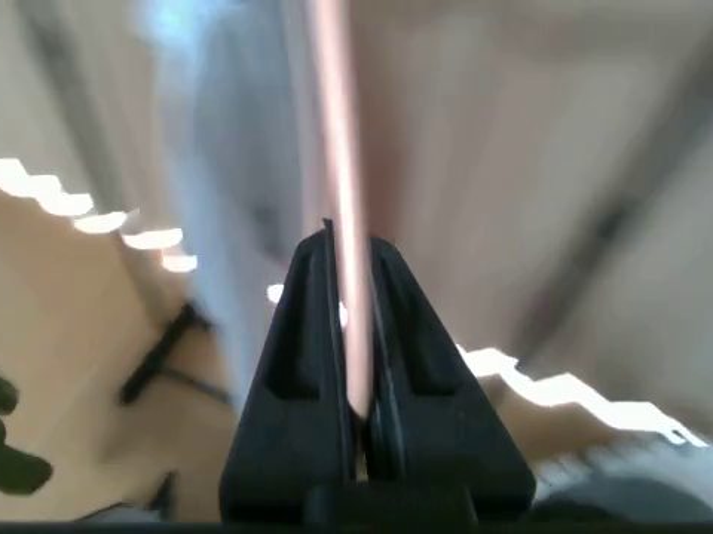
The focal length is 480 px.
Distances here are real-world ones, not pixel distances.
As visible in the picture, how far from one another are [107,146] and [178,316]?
44.1 cm

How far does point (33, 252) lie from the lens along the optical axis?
124.7 centimetres

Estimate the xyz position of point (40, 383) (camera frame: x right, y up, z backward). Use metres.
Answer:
(-0.753, -0.279, -1.088)

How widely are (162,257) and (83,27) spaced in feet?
2.114

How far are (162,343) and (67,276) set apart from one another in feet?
1.115

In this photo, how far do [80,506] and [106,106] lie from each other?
0.824m

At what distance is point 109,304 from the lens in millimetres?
1193

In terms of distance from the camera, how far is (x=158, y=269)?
125.0cm

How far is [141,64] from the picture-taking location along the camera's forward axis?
79.4 cm

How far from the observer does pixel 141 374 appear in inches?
44.01

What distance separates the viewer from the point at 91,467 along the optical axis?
3.300 ft

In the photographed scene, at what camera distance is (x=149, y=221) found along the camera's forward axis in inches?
47.21

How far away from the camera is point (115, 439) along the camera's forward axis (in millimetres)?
1041

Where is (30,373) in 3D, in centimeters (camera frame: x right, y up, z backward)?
(-78.7, -25.7, -109.8)

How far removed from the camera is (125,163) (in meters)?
1.030

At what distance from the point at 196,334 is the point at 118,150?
0.467 metres

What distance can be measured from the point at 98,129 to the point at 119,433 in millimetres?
669

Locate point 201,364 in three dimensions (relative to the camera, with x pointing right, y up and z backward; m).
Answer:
(-0.372, -0.234, -1.135)
